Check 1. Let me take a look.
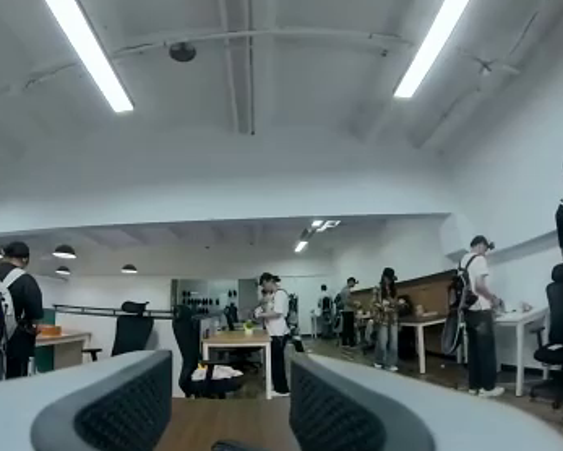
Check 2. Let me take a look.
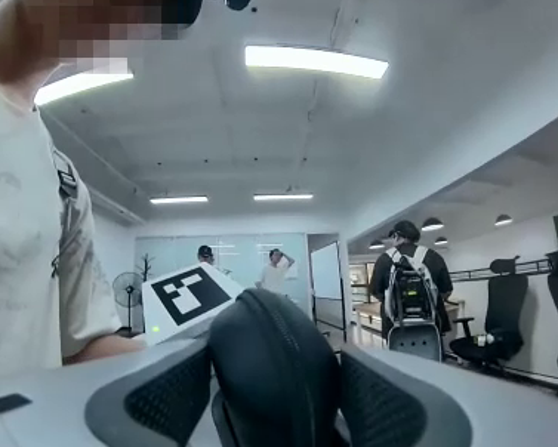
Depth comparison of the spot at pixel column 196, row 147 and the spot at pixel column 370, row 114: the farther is the spot at pixel column 196, row 147.
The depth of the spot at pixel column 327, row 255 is 3.57m.
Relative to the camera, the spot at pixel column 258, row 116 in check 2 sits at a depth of 3.41m.
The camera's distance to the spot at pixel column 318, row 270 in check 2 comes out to 3.94m.
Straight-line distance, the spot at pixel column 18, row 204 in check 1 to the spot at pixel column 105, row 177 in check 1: 1.80m.
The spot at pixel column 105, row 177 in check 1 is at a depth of 2.86m.
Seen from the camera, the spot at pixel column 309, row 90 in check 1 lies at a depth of 2.77m.
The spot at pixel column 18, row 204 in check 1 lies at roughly 2.59m from the camera.
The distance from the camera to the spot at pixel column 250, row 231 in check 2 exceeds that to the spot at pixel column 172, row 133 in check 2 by 1.91m.
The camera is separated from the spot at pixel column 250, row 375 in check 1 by 3.53m.
